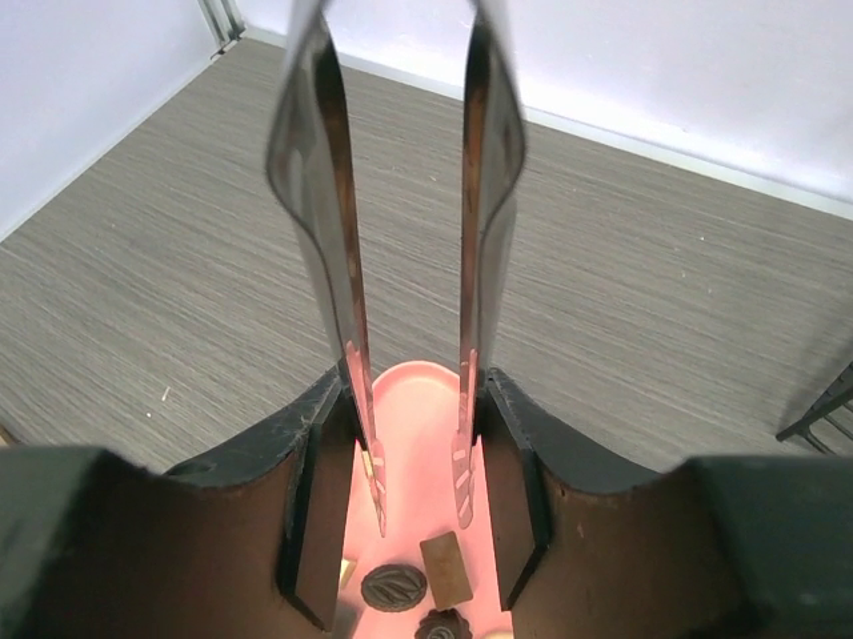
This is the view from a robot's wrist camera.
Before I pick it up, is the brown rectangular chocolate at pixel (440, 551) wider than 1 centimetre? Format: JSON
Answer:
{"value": true}
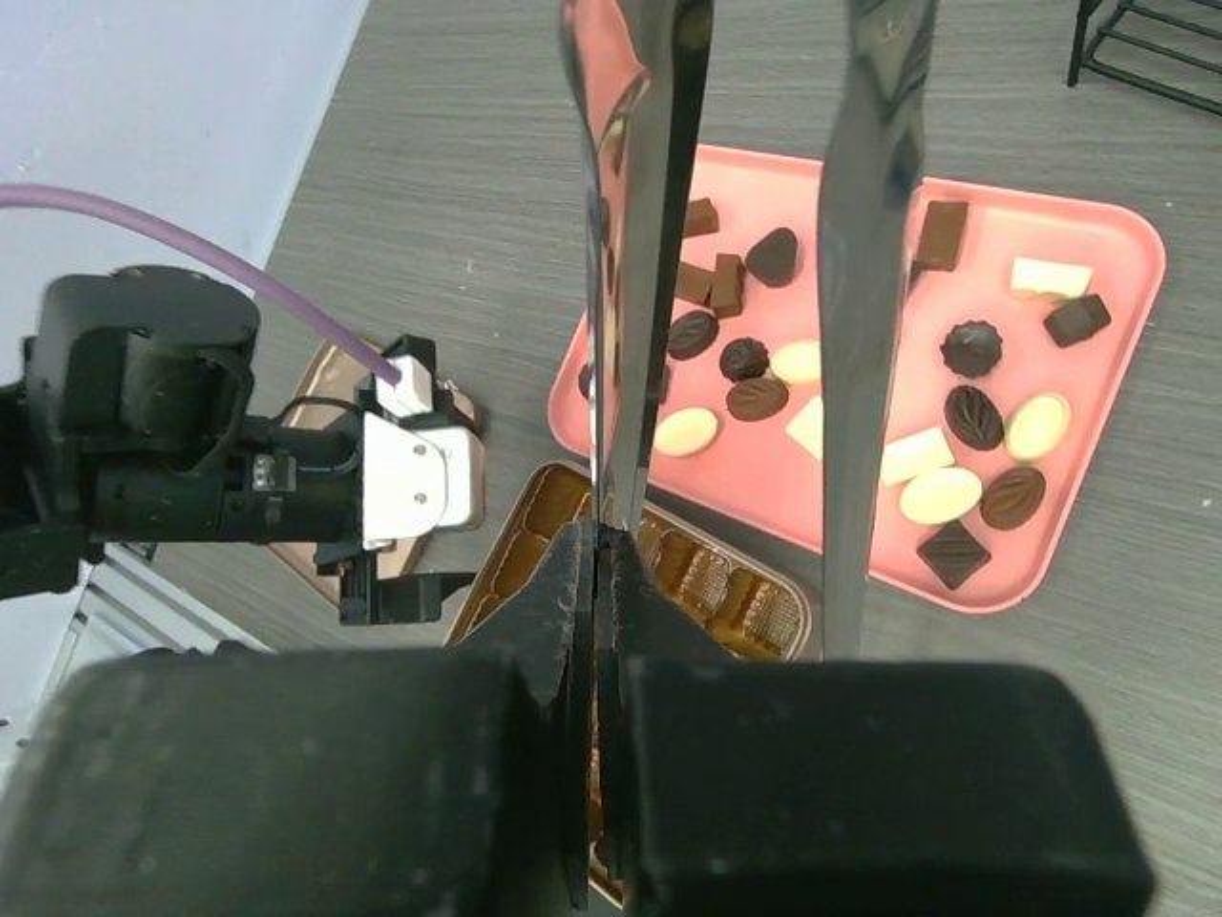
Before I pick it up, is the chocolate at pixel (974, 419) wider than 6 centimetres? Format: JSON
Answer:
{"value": false}
